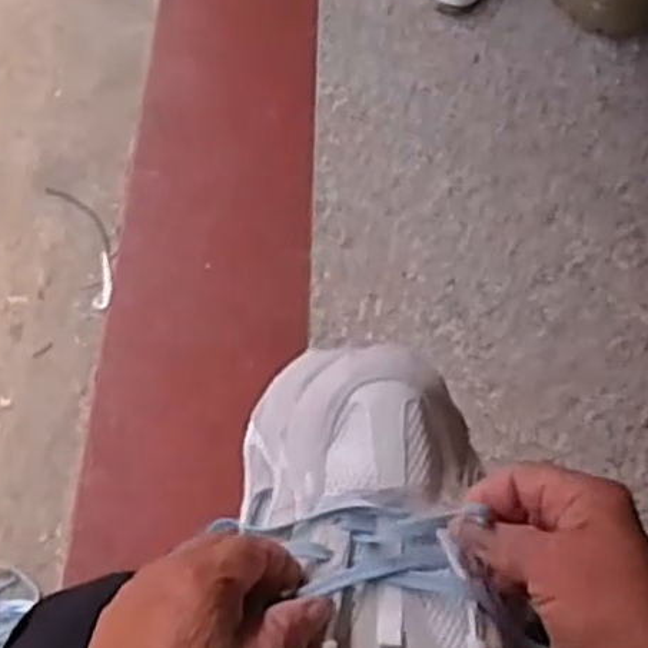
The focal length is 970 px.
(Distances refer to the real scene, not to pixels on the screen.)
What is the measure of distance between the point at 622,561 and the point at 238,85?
0.909 meters

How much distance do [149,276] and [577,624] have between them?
741 millimetres

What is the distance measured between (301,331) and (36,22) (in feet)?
1.999

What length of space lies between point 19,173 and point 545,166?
24.80 inches

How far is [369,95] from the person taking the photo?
117.9 cm

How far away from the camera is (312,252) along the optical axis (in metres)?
1.057

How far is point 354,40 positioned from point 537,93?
0.240m

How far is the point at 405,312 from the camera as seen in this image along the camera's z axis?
1019 mm

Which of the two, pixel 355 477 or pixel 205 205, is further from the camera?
pixel 205 205

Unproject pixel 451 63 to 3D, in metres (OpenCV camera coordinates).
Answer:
(0.160, -0.329, 1.207)

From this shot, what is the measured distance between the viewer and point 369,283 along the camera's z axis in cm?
103.9

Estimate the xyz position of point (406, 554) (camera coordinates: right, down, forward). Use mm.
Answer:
(36, 101, 438)

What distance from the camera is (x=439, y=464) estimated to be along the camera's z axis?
469 millimetres

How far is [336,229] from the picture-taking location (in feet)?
3.512

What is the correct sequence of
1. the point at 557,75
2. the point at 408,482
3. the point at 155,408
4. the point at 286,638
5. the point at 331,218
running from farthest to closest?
the point at 557,75 > the point at 331,218 > the point at 155,408 > the point at 408,482 > the point at 286,638

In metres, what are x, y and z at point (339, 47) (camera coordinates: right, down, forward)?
(0.020, -0.353, 1.214)

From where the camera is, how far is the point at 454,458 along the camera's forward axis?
48.0 centimetres

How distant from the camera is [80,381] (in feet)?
3.286

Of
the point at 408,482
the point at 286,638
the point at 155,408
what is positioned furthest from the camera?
the point at 155,408

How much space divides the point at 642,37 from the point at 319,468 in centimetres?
96.6

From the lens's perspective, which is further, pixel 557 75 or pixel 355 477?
pixel 557 75

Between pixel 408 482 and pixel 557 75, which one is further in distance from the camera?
pixel 557 75

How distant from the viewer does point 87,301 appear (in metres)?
1.048
